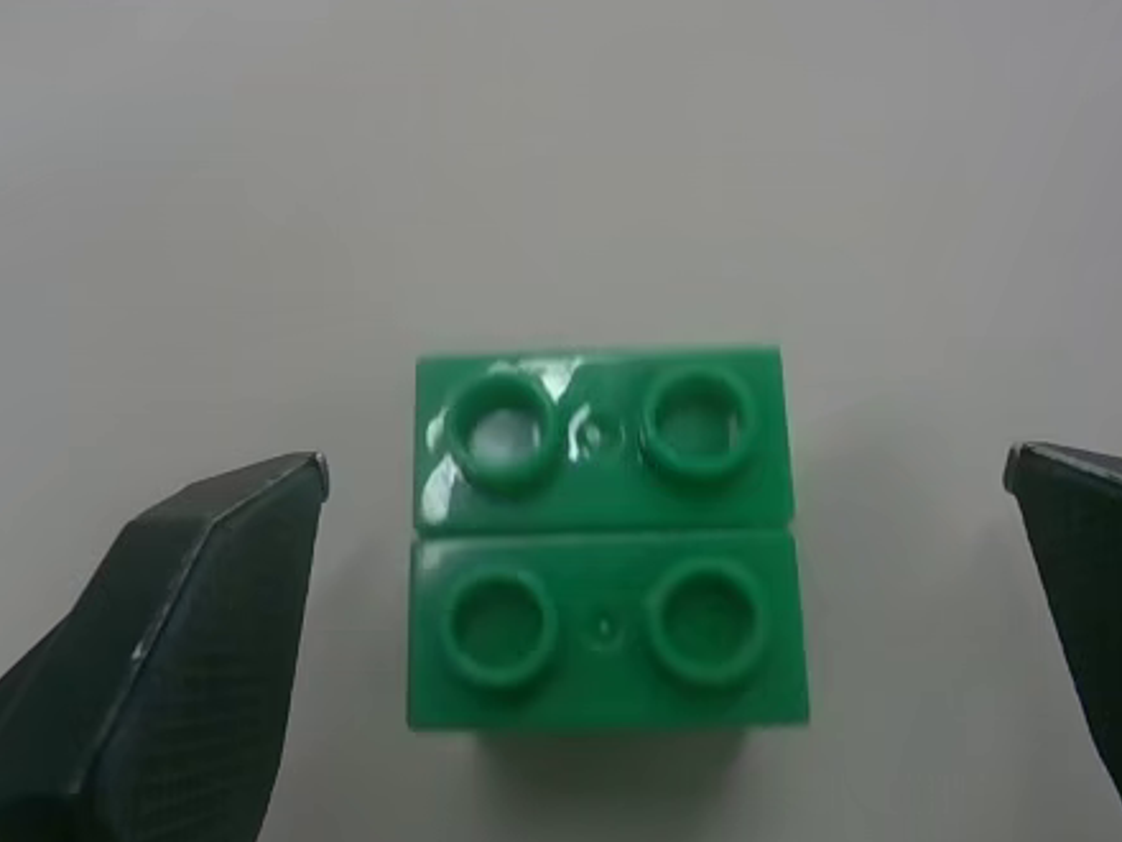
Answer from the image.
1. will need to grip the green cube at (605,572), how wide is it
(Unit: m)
Roughly 0.035 m.
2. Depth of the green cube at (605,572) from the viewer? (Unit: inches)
Roughly 3.5 in.
